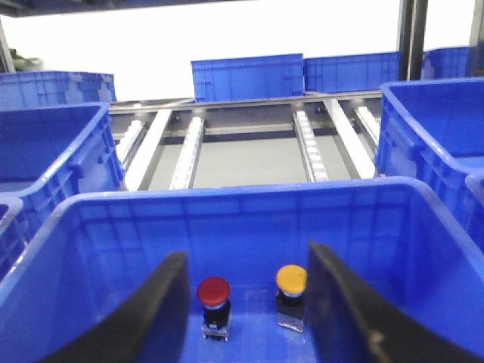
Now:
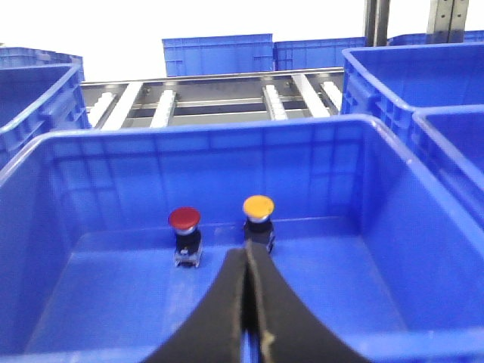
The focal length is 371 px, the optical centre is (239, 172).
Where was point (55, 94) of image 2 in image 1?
[85, 140]
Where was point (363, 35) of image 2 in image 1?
[397, 48]
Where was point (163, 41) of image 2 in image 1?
[192, 63]
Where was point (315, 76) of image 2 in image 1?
[348, 101]
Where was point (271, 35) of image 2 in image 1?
[301, 54]
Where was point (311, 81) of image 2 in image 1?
[343, 107]
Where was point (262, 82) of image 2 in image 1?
[293, 108]
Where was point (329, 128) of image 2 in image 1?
[371, 192]
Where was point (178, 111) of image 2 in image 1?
[206, 138]
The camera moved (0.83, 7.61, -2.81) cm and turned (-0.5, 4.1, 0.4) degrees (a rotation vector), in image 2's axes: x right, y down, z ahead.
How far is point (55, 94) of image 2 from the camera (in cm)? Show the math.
Match in image 1: (85, 140)
Lens distortion: small
Corrected for the turn = (85, 140) rotated by (0.5, -4.1, -0.4) degrees = (52, 137)
Parallax in y = 137 - 94 = 43 px
Pixels from centre = 137 - 172 = -35 px
Depth = (focal length * move down - pixels from centre * move ahead) / parallax = (371 * 7.61 - (-35) * (-2.81)) / 43 = (2823.31 - 98.35) / 43 = 2724.96 / 43 = 63.4 cm
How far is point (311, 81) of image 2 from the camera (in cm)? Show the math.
Match in image 1: (343, 107)
Lens distortion: small
Corrected for the turn = (343, 107) rotated by (0.5, -4.1, -0.4) degrees = (315, 104)
Parallax in y = 104 - 81 = 23 px
Pixels from centre = 104 - 172 = -68 px
Depth = (focal length * move down - pixels from centre * move ahead) / parallax = (371 * 7.61 - (-68) * (-2.81)) / 23 = (2823.31 - 191.08) / 23 = 2632.23 / 23 = 114.4 cm
